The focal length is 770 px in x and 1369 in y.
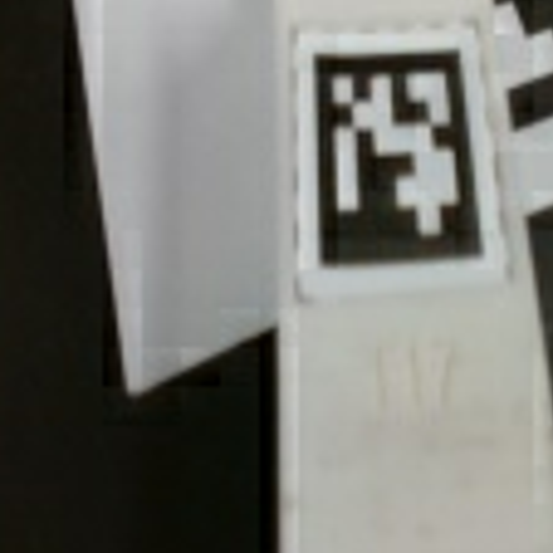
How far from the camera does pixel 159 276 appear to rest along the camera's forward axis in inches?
4.95

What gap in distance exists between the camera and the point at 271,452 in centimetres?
11.6

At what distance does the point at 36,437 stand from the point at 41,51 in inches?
1.71

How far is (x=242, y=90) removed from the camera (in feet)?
0.46

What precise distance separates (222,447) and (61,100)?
47 millimetres

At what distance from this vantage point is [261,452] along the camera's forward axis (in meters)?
0.12

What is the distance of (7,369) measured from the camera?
0.393 ft

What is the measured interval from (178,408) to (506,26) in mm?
77

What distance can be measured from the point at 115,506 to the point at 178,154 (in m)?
0.04

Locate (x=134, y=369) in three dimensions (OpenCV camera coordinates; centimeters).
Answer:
(-2.1, 0.8, 12.0)

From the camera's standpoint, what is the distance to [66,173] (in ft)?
0.43

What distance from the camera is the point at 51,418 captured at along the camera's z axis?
11.7 centimetres

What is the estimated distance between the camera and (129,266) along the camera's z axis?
0.13 meters

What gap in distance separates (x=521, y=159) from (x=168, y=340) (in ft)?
0.21

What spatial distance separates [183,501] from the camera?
11.3 cm

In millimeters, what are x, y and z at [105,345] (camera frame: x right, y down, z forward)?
(-25, 6, 121)

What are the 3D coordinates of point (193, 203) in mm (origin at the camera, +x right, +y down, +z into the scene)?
(-14, -7, 131)
